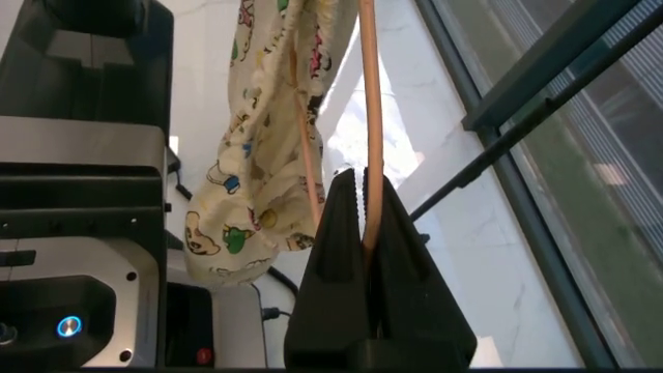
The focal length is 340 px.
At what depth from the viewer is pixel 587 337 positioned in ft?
3.924

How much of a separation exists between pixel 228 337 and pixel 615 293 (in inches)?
51.58

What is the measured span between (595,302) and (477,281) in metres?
0.439

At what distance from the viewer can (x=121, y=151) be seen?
1.070 ft

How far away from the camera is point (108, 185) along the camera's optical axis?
0.317 meters

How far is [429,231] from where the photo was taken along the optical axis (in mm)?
1304

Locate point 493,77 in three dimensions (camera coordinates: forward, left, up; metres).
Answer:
(1.634, -0.798, 0.537)

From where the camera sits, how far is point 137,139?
33.8 cm

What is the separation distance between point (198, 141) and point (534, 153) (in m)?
1.389

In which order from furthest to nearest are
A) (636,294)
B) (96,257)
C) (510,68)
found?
(510,68) → (636,294) → (96,257)

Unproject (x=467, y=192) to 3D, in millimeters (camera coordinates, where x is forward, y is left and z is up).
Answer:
(1468, -601, -24)

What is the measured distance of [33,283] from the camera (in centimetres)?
25.9

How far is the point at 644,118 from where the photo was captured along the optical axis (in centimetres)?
109.9

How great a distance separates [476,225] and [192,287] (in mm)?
1121

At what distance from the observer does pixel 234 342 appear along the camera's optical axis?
0.700 metres

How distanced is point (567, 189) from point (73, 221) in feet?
5.133

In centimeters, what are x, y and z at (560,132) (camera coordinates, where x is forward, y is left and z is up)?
(135.5, -93.9, 22.2)

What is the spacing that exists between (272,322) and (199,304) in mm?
303

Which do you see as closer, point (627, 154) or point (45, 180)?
point (45, 180)

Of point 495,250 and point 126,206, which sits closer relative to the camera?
point 126,206

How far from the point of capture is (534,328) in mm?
1210

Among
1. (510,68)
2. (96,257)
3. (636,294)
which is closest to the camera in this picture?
(96,257)
